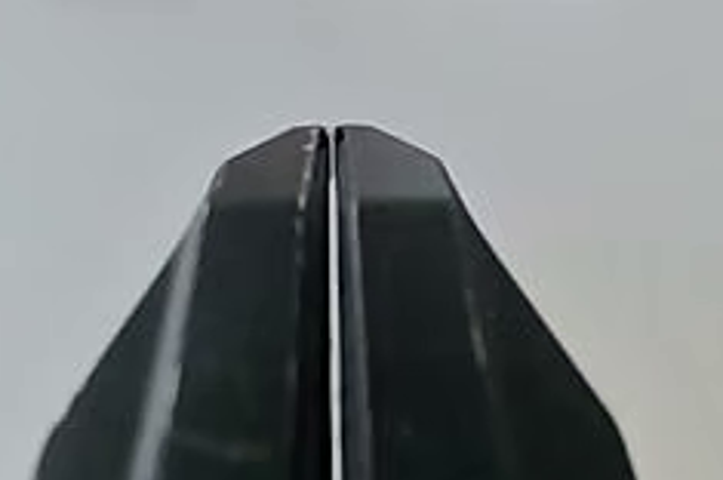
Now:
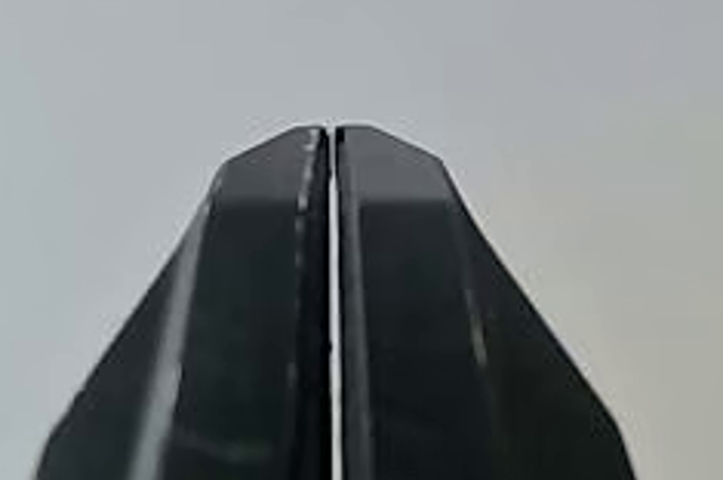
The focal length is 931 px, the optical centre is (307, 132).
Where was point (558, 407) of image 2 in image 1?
on the gripper
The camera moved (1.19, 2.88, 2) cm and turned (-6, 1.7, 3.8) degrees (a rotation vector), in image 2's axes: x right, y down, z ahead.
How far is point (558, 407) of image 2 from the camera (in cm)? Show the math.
Match in image 1: it moves with the camera, so can't triangulate
Estimated depth ≈ 6.4 cm
